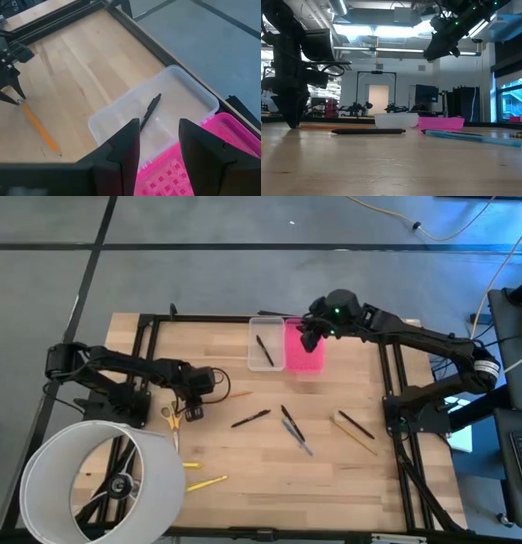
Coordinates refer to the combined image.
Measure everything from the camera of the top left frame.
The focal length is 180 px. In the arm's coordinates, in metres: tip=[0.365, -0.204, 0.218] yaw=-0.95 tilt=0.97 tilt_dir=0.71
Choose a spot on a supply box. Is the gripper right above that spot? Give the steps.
Supply box: at (187, 95)
Spot straight below the gripper: (165, 188)
Offset right in the picture: about 0.057 m
Offset up in the picture: about 0.177 m
Picture right, in the arm's axes = (cos(yaw), sin(yaw)) = (cos(-0.95), sin(-0.95)) = (0.582, -0.813)
Picture up, in the arm's axes = (-sin(yaw), cos(yaw)) = (0.813, 0.582)
Move = offset right * picture right + offset up * picture up = 0.057 * (0.582, -0.813) + 0.177 * (0.813, 0.582) = (0.177, 0.057) m
New position = tip + move = (0.365, -0.204) + (0.177, 0.057) = (0.542, -0.147) m
Length of the move = sqrt(0.177^2 + 0.057^2) = 0.186 m
Lined up (within 0.02 m)? 0.186 >= 0.02, so no
